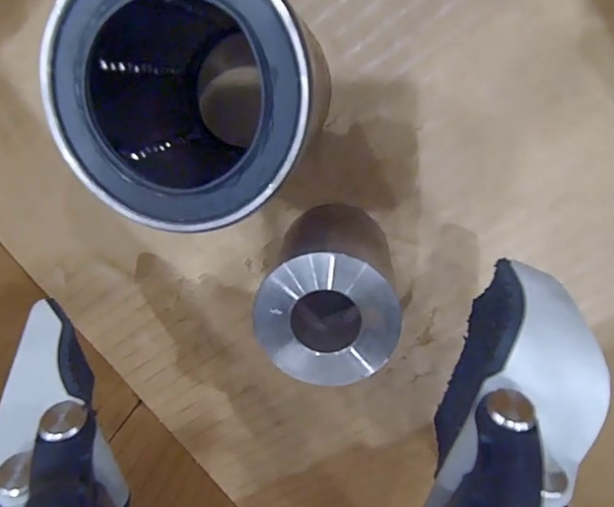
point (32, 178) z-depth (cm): 16.5
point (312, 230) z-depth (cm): 13.1
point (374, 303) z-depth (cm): 11.4
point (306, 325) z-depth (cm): 12.2
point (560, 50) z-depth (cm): 13.5
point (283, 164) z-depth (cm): 8.6
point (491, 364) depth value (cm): 9.1
